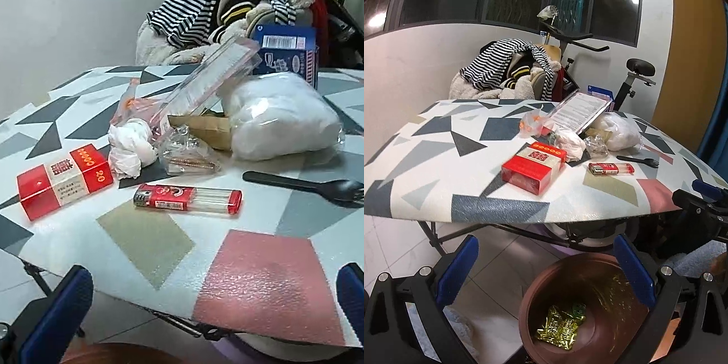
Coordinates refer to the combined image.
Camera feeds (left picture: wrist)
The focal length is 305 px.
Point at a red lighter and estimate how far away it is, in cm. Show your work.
Position in the image: (188, 199)
Edge pixels: (134, 195), (241, 203)
Apparent span = √((241 - 134)² + (203 - 195)²) = 107 px
True span ≈ 8.5 cm
Distance from the camera = focal length · true span / apparent span = 305 · 8.5 / 107 = 24.2 cm
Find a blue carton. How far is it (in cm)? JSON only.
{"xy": [286, 50], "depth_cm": 33.0}
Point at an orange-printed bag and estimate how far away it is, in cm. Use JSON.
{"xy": [131, 98], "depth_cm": 33.8}
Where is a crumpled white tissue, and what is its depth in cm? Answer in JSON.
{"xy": [128, 148], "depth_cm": 25.7}
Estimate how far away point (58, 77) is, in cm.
106.9
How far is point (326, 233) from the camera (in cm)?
19.2
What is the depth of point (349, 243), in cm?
18.1
